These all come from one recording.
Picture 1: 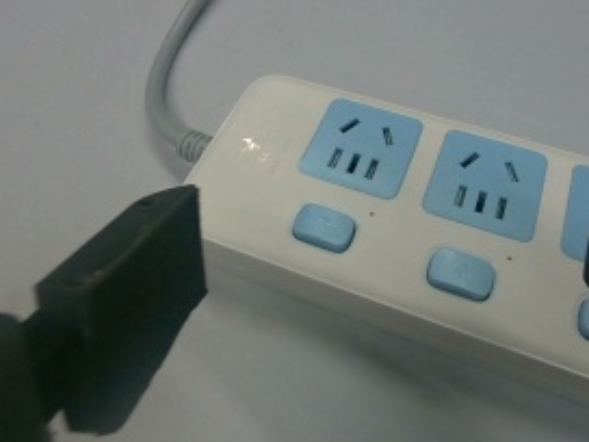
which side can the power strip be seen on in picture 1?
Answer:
right
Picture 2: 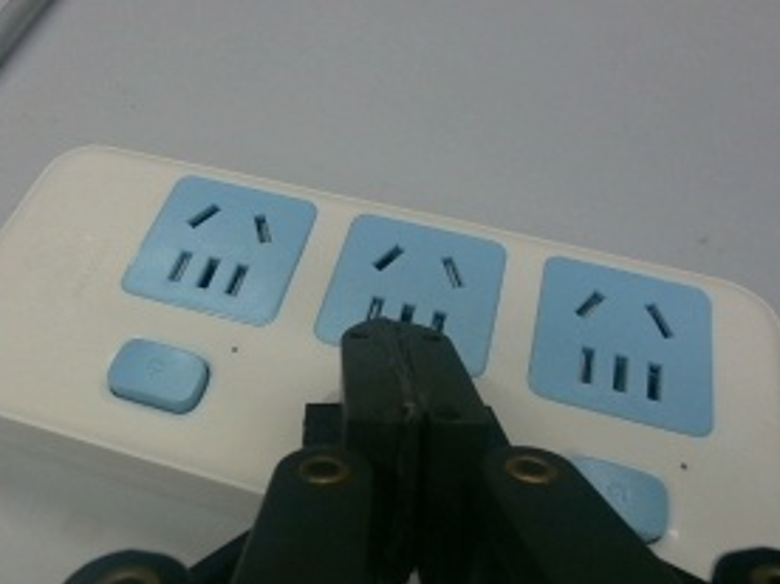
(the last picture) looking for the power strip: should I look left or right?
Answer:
left
